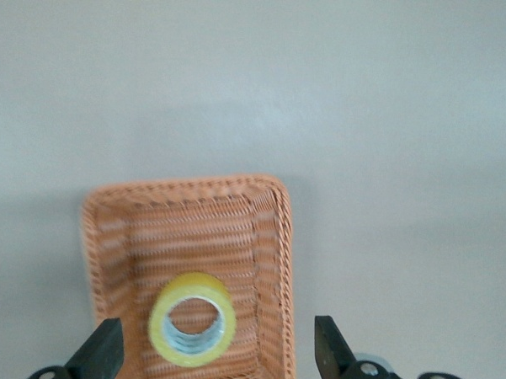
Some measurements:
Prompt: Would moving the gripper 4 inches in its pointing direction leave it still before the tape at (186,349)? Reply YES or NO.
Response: YES

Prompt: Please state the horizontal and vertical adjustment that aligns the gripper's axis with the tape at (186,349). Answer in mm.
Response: Left by 58 millimetres / down by 164 millimetres

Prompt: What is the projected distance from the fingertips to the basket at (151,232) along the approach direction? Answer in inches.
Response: 10.7 inches

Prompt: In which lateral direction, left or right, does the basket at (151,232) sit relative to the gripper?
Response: Left

